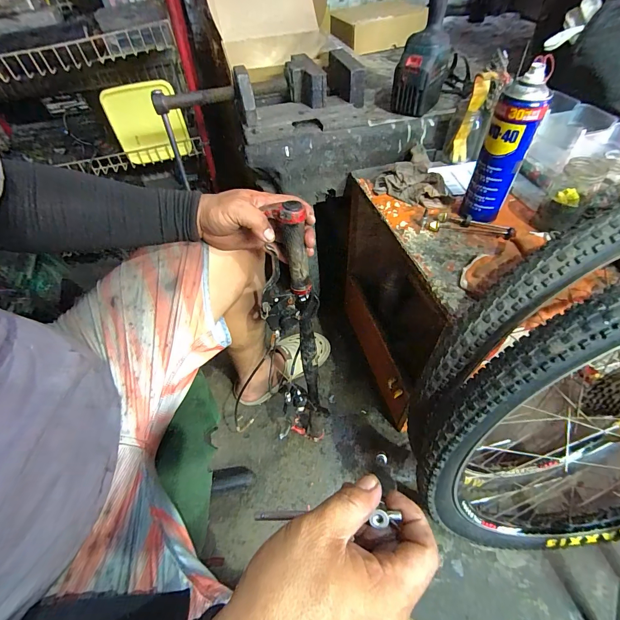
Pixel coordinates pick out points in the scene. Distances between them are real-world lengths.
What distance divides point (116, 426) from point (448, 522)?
0.524 metres

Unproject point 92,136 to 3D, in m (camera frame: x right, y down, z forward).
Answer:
(-0.719, -0.571, 1.089)

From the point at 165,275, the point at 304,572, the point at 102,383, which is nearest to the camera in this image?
the point at 304,572

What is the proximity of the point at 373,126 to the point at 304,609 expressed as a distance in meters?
0.771

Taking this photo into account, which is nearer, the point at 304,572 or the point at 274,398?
the point at 304,572

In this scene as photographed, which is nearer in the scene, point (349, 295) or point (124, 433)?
point (124, 433)

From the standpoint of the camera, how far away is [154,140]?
96.8cm

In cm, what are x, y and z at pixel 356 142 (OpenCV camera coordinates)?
(9.9, -35.4, 69.8)

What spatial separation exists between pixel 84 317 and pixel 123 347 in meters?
0.081

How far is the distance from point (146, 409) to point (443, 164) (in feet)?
2.388

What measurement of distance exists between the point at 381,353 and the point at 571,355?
0.595 meters

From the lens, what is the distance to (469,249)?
55.4 cm

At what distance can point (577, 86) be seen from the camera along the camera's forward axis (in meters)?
0.658

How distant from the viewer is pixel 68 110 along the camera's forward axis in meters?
1.073

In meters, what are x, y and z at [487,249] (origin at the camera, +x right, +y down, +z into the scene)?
(0.297, -0.102, 0.555)

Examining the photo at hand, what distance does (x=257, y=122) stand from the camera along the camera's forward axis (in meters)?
0.658

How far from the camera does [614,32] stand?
626mm

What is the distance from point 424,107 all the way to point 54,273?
1.060m

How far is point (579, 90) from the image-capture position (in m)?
0.657

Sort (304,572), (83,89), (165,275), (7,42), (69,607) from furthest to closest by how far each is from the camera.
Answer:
(83,89)
(7,42)
(165,275)
(69,607)
(304,572)

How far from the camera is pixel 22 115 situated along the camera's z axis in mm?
1066

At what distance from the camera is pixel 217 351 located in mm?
552

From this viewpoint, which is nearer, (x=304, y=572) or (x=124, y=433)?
(x=304, y=572)
